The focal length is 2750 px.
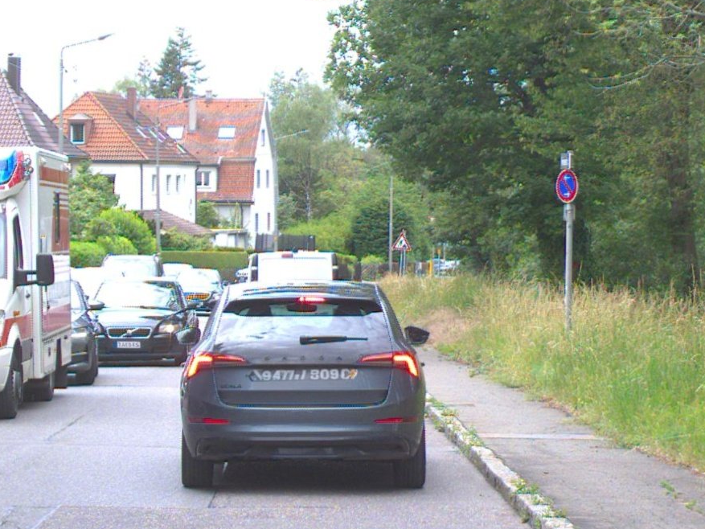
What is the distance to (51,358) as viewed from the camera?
1147 inches

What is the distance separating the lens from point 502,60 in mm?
55158

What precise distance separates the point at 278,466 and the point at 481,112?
36746 millimetres

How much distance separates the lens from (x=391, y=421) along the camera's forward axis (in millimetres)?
18156

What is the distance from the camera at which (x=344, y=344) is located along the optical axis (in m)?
18.3

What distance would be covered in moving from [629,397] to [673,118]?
1967 cm

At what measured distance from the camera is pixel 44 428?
86.1 feet

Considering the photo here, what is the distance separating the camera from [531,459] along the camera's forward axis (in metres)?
21.1

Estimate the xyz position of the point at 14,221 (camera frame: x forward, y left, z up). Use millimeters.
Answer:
(29355, 3597, 455)

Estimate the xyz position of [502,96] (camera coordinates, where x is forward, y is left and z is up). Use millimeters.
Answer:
(55981, -3031, 3374)

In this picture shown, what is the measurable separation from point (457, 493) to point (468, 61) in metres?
37.4

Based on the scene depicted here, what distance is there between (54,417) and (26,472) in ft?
23.7

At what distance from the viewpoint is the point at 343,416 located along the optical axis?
18129 mm

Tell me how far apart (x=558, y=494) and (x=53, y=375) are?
12.6m

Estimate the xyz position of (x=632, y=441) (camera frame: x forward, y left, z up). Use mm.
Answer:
(22598, -2296, -1446)

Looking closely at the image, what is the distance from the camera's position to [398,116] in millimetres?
58309

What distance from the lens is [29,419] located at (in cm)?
2770
